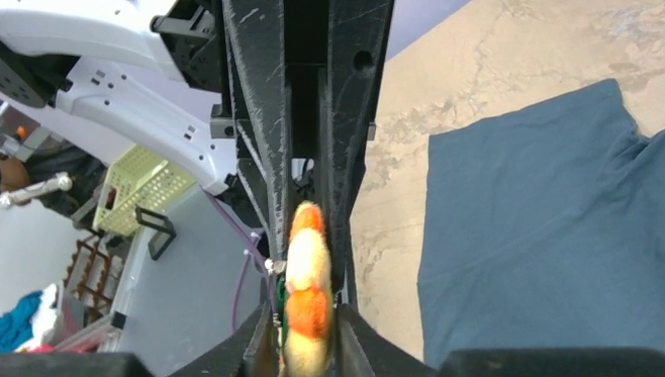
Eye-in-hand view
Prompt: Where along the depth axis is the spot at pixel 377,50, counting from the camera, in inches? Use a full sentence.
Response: The estimated depth of the spot at pixel 377,50 from the camera is 6.0 in.

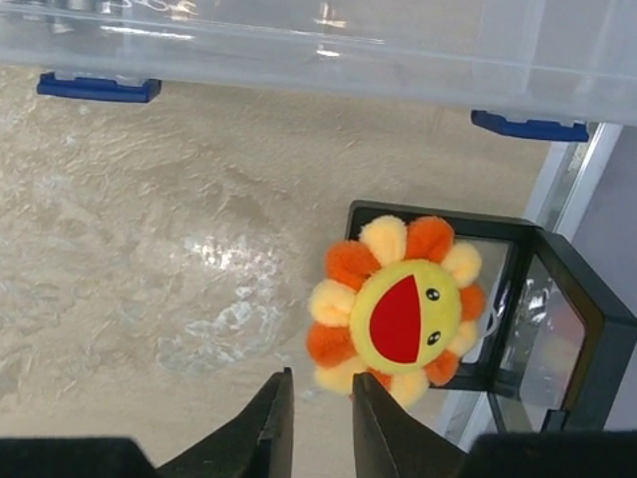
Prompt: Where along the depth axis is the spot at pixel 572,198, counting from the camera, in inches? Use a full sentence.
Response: The estimated depth of the spot at pixel 572,198 from the camera is 8.2 in.

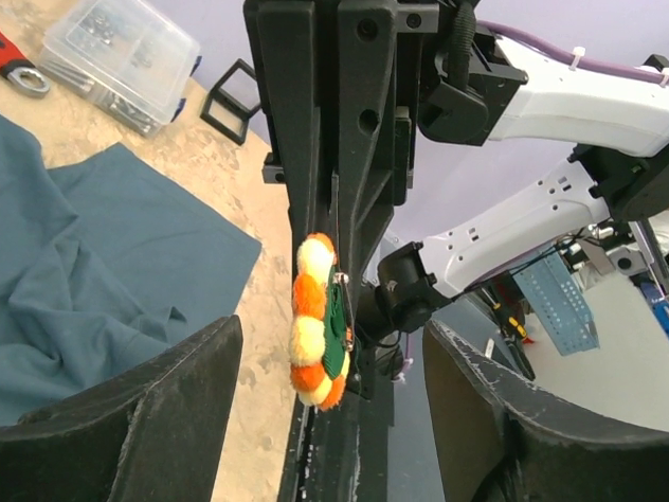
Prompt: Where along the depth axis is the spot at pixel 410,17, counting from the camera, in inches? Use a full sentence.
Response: The estimated depth of the spot at pixel 410,17 from the camera is 7.3 in.

